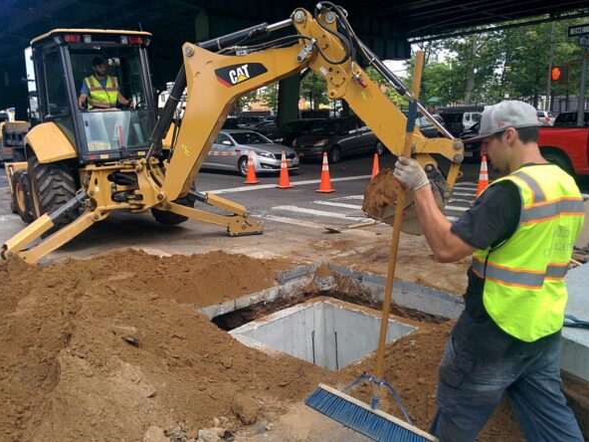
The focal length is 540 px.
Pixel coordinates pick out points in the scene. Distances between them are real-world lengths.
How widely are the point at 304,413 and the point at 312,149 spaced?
17.8 metres

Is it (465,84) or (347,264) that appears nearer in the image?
(347,264)

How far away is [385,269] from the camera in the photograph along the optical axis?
6.48 meters

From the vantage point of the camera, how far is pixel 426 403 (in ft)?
11.9

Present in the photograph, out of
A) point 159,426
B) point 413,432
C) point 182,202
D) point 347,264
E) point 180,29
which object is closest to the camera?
point 413,432

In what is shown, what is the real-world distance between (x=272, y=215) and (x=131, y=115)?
348 cm

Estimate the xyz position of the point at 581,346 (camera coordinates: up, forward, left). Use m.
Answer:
(-0.70, 3.02, -1.61)

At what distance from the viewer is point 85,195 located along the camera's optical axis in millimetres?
7526

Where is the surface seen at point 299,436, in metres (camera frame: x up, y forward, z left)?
(-1.36, 3.41, -0.03)

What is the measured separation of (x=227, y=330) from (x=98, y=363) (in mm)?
2494

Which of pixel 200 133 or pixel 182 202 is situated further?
pixel 182 202

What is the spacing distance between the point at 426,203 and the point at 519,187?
1.29 feet

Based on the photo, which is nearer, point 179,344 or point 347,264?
point 179,344

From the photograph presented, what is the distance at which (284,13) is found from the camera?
21312 mm

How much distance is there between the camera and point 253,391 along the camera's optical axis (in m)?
3.96

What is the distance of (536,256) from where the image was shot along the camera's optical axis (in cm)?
226

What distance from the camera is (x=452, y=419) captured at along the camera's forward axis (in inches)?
97.3

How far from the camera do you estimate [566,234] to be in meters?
2.32

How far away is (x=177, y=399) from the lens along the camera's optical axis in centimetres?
359

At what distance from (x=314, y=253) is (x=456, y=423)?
4.98 metres

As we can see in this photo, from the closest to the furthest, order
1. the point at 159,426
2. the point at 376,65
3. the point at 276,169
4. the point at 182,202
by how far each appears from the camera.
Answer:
the point at 159,426 → the point at 376,65 → the point at 182,202 → the point at 276,169

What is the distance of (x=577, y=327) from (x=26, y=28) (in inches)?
1058

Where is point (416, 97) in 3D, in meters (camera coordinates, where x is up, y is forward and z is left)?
(0.68, 2.96, -0.67)
